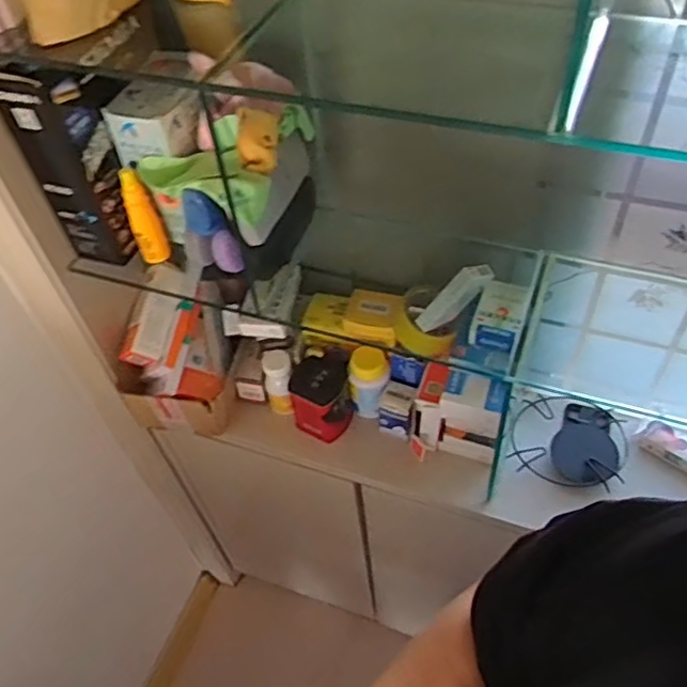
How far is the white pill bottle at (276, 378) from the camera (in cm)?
95.2
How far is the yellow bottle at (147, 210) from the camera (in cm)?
76.7
